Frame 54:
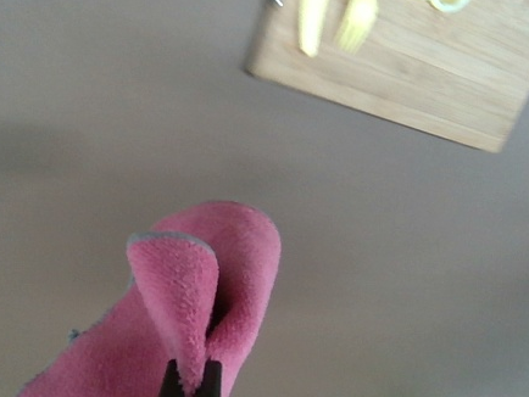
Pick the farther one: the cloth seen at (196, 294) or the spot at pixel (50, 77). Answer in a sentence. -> Of the two, the cloth seen at (196, 294) and the spot at pixel (50, 77), the farther is the spot at pixel (50, 77).
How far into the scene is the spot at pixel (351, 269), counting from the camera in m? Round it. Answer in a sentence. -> Looking through the camera, the spot at pixel (351, 269) is about 0.58 m away.
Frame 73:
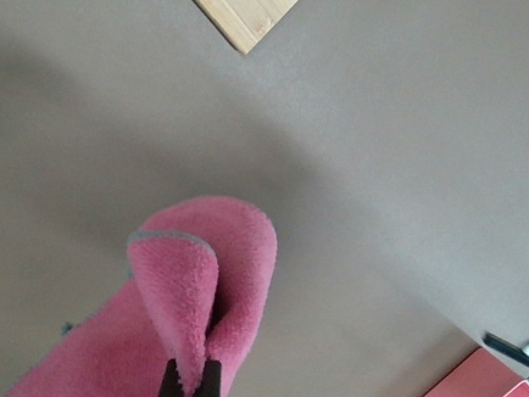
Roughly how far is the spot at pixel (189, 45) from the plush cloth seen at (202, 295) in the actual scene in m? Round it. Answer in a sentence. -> Measured in 3D, the distance from the spot at pixel (189, 45) to the plush cloth seen at (202, 295) is 0.35 m.
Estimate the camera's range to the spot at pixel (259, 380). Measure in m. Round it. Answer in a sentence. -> The range from the camera to the spot at pixel (259, 380) is 0.71 m.
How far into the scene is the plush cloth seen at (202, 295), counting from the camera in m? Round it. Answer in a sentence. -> The scene depth at the plush cloth seen at (202, 295) is 0.15 m.
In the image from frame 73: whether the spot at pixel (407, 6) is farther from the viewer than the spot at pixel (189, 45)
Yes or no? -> yes
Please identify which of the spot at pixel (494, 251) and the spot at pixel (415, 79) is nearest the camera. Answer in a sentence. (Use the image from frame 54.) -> When the spot at pixel (494, 251) and the spot at pixel (415, 79) are compared by distance to the camera, the closer is the spot at pixel (415, 79).
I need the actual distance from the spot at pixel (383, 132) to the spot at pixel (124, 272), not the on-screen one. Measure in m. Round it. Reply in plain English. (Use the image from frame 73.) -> Straight-line distance, the spot at pixel (383, 132) to the spot at pixel (124, 272): 0.35 m.
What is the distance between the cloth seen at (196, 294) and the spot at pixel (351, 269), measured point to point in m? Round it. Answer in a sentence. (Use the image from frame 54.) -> Going straight from the cloth seen at (196, 294) to the spot at pixel (351, 269) covers 0.45 m.
